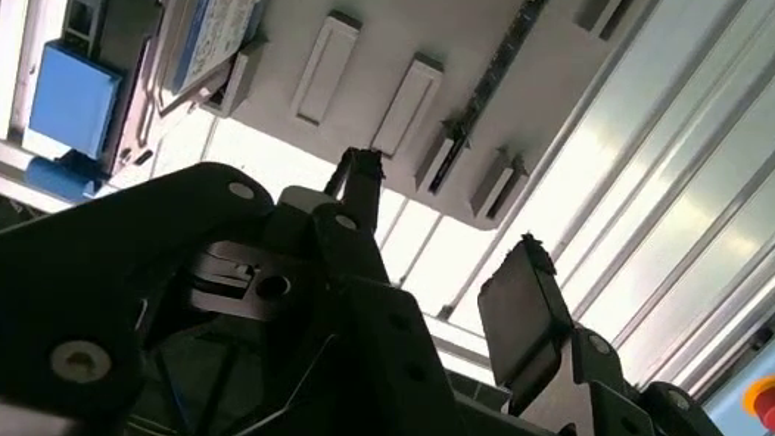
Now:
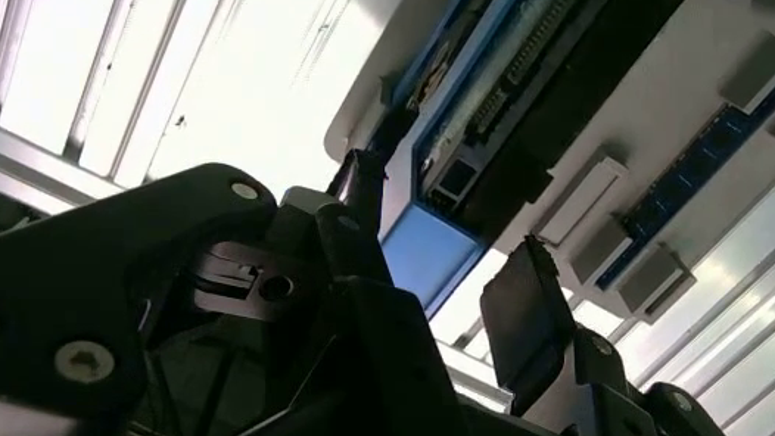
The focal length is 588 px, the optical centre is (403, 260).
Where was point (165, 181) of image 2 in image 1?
on the gripper
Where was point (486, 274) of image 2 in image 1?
hidden
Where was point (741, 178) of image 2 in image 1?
[564, 72]
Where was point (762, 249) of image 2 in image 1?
[610, 147]
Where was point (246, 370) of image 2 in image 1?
[251, 362]
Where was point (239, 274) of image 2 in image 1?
on the gripper
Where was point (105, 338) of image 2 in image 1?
on the gripper
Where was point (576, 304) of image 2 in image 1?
[438, 219]
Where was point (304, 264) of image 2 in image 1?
on the gripper
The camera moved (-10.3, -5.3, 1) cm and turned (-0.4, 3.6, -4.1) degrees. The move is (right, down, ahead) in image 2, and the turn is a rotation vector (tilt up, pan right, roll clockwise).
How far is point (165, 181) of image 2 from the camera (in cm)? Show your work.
Match in image 1: it moves with the camera, so can't triangulate
Depth ≈ 9.5 cm
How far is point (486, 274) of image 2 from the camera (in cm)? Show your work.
Match in image 1: hidden, so can't triangulate
Depth ≈ 33.7 cm
